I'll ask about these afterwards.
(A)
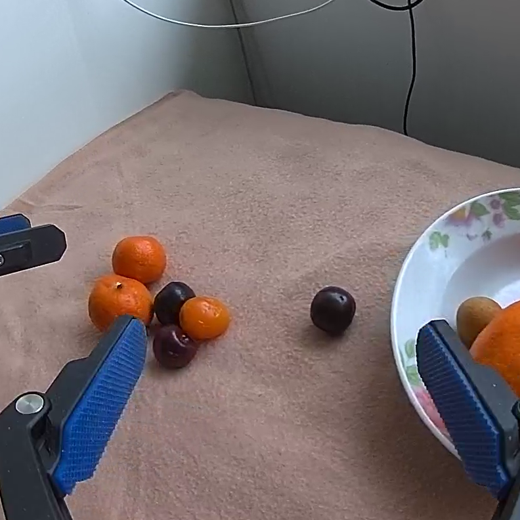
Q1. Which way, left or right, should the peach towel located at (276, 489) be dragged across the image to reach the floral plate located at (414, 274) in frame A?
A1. Right.

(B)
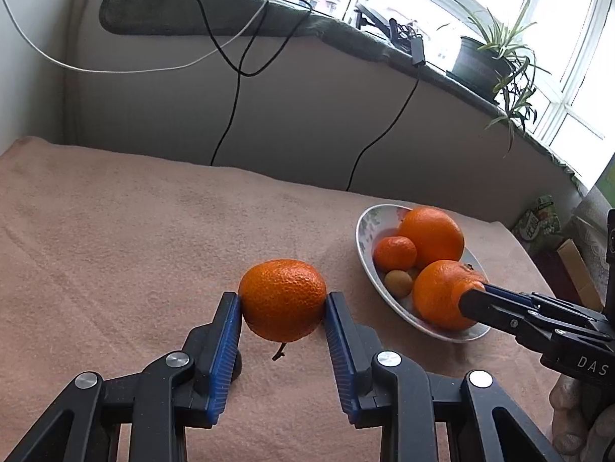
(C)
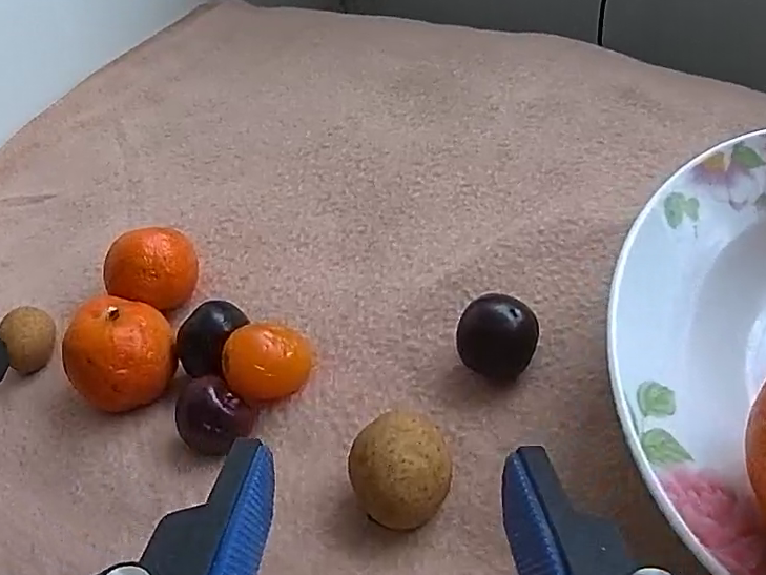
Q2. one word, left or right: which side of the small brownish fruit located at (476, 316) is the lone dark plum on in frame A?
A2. Left.

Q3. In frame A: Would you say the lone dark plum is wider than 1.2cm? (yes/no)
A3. Yes.

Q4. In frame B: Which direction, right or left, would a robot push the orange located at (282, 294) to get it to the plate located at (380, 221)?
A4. Right.

